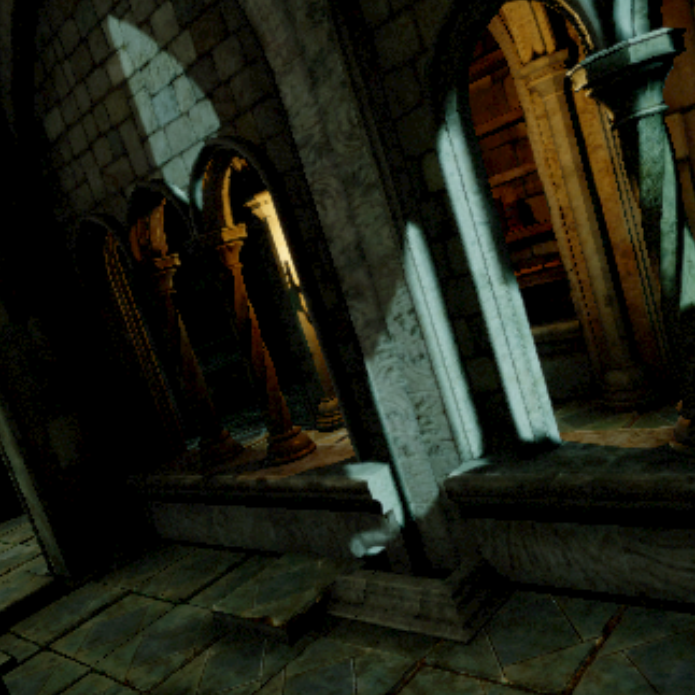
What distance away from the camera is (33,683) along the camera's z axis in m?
4.72

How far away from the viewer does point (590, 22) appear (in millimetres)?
2952

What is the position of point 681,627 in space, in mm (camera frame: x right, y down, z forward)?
(1582, 1335, 3260)

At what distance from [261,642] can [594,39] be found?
3.79 meters

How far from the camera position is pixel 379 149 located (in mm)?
3858

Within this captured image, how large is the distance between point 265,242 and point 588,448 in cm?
641

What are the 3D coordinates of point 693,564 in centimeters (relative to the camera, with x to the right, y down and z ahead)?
(163, 103, 325)

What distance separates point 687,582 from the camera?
3292 mm

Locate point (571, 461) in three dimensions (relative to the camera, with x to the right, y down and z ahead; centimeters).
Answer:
(117, 60, 360)

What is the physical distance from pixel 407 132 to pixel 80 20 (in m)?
3.22

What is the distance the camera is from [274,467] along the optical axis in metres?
5.28

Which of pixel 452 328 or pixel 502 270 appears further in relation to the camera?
pixel 452 328

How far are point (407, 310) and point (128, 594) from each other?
365 cm

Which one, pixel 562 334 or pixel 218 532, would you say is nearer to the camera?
pixel 218 532

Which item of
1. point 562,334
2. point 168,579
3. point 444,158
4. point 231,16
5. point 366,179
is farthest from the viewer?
point 562,334

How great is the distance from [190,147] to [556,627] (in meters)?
3.96

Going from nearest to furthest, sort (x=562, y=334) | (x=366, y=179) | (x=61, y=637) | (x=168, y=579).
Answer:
(x=366, y=179) < (x=61, y=637) < (x=168, y=579) < (x=562, y=334)

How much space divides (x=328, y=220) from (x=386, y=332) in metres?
0.77

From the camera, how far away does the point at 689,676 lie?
293 cm

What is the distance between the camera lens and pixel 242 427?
451 inches

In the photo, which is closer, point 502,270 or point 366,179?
point 502,270

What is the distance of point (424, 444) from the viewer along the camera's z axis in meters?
4.27

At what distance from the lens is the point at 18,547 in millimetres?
8110
